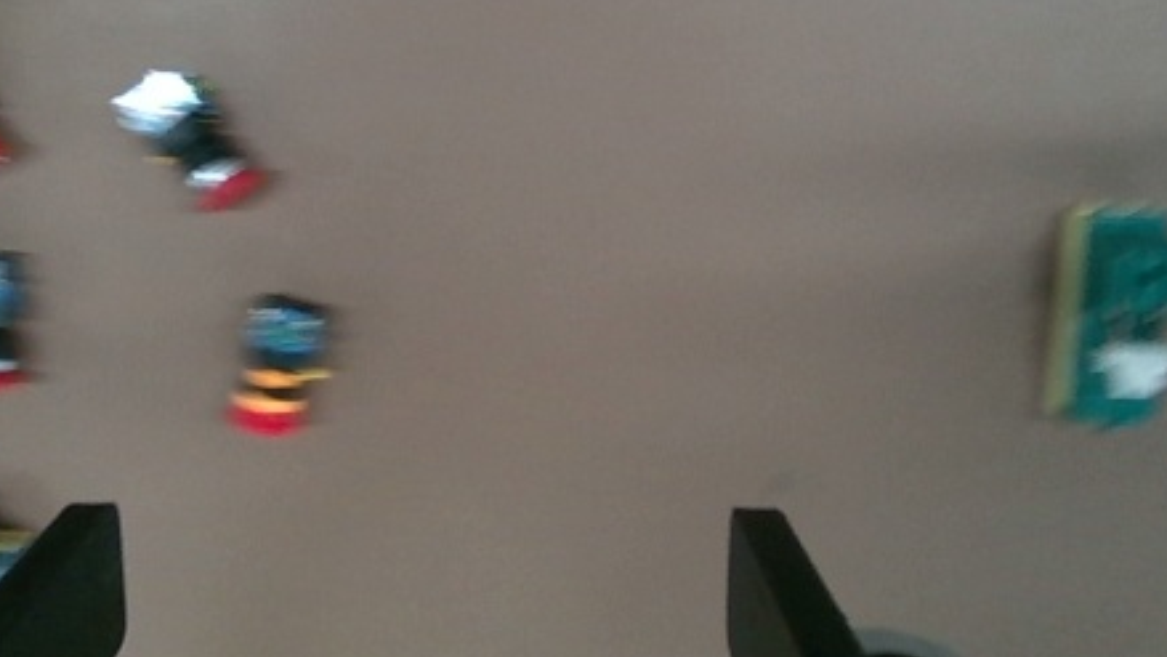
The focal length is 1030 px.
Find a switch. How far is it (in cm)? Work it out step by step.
Pixel: (1120, 315)
Edges: (1108, 429), (1128, 206)
Apparent size = sqrt((1128 - 1108)^2 + (429 - 206)^2) = 224 px
Physical size: about 12.8 cm
Distance from the camera = focal length * physical size / apparent size = 1030 * 12.8 / 224 = 58.9 cm
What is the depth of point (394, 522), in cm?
62.3
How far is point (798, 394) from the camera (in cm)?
61.0
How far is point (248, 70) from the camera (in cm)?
58.7
